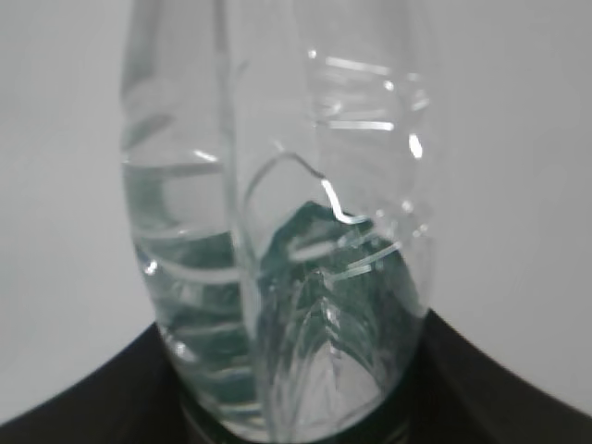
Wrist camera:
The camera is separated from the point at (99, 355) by 361 millimeters.
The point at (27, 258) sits 291 millimeters from the camera.
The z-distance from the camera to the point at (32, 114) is 297 millimeters.
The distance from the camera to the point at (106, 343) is 369 millimeters.
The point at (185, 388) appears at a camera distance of 93 millimeters.
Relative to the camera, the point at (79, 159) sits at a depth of 340 millimeters.
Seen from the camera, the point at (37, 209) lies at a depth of 299 millimeters.
